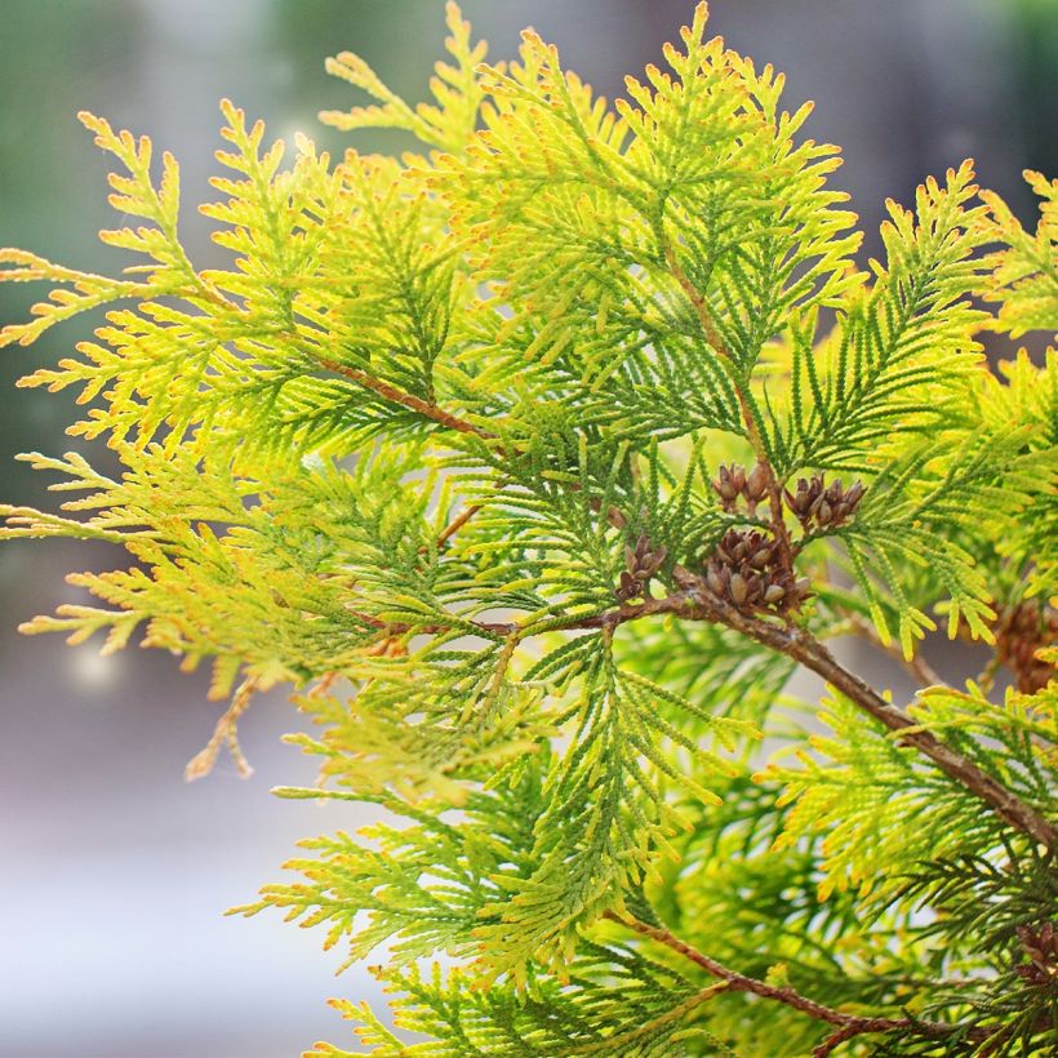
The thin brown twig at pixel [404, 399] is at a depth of 35.5 cm.
